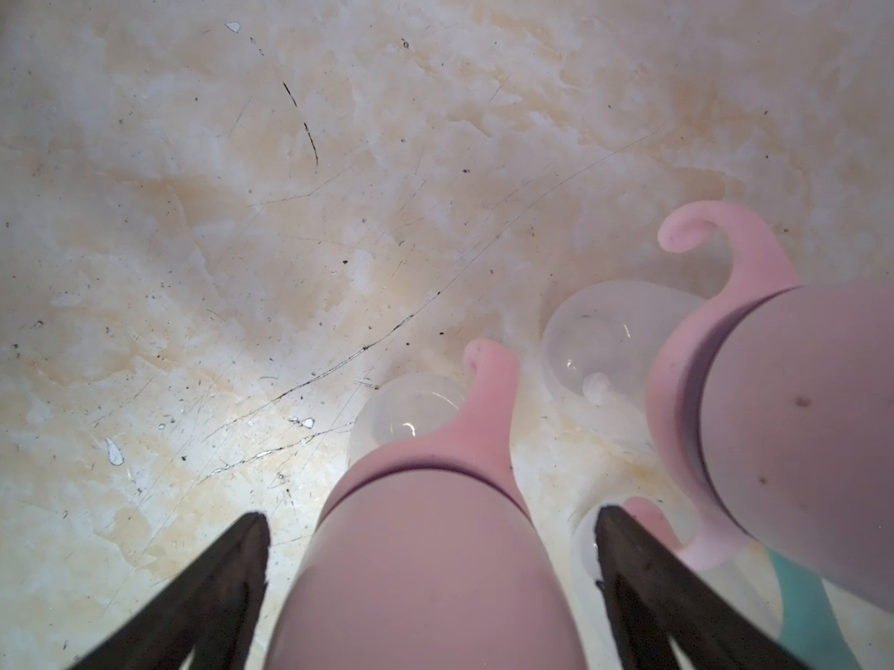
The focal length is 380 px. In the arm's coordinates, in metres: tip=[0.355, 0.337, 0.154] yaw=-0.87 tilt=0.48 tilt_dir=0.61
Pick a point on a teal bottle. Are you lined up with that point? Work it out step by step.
Teal bottle: at (799, 597)
Spot straight below the gripper: (418, 419)
Gap right in the image ≈ 0.132 m
Gap up in the image ≈ -0.036 m
Image right, in the arm's axes = (cos(yaw), sin(yaw)) = (cos(-0.87), sin(-0.87)) = (0.645, -0.764)
Image up, in the arm's axes = (-sin(yaw), cos(yaw)) = (0.764, 0.645)
Move = gap right × image right + gap up × image up = 0.132 × (0.645, -0.764) + (-0.036) × (0.764, 0.645) = (0.058, -0.124) m
Target = tip + move = (0.355, 0.337) + (0.058, -0.124) = (0.413, 0.213) m
Distance to move = √(0.058² + (-0.124)²) = 0.137 m
Lined up (within 0.02 m)? 0.137 ≥ 0.02, so no
